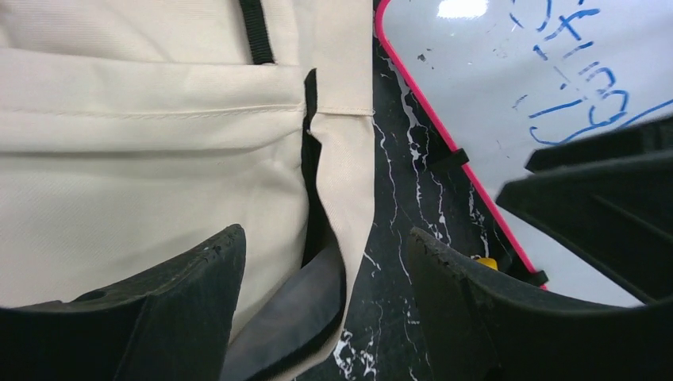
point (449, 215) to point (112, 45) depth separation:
20.0 cm
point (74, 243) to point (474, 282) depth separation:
6.3 cm
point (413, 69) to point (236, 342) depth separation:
8.5 cm
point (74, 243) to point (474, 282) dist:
16.1 cm
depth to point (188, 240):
17.6 cm
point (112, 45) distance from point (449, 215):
29.2 cm
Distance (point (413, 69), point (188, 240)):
20.6 cm
